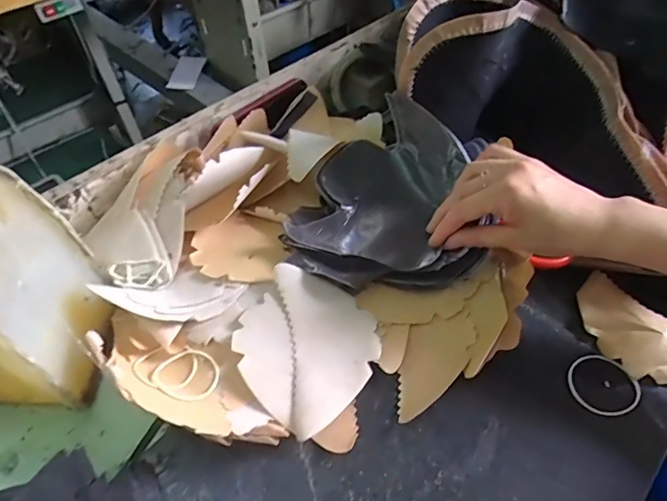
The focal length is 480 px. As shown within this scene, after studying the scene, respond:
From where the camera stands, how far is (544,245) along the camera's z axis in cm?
36.8

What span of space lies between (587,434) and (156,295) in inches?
15.03

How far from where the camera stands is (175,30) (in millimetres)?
2402

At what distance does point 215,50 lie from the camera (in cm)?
162.3

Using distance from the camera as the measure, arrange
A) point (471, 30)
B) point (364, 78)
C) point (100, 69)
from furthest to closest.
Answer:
point (100, 69) > point (364, 78) > point (471, 30)

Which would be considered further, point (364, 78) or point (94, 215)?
point (364, 78)

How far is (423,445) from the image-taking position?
0.367 metres

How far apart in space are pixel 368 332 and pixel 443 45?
0.868 ft

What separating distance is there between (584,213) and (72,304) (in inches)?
16.59

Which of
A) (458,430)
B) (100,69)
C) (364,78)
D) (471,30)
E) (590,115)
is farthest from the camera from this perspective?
(100,69)

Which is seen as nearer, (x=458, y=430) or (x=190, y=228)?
(x=458, y=430)

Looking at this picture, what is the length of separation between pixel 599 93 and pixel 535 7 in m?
0.109

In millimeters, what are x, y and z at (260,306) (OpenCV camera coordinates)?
(-63, 48, 426)

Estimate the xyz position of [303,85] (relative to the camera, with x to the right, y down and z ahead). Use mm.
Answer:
(-36, -199, 590)

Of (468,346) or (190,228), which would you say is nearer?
(468,346)

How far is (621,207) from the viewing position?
35.4 centimetres

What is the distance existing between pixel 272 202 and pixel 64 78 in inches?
52.29

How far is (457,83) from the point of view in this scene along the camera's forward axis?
46.7 cm

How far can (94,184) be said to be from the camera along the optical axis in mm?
489

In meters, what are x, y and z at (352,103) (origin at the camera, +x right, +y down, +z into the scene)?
(0.025, -0.192, 0.633)

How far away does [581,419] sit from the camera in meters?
0.379

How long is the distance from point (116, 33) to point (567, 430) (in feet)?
6.237

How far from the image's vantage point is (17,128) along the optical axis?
1506mm
